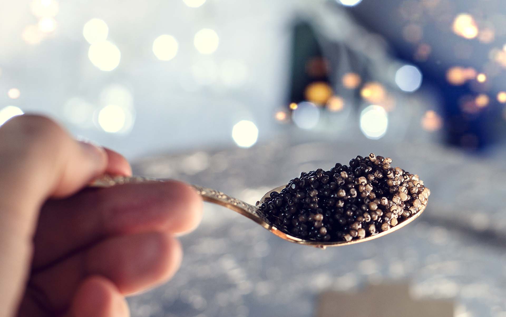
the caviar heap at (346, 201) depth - 16.6 cm
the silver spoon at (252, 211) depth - 17.4 cm
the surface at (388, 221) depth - 16.8 cm
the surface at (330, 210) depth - 16.8 cm
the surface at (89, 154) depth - 15.2 cm
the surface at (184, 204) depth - 14.7 cm
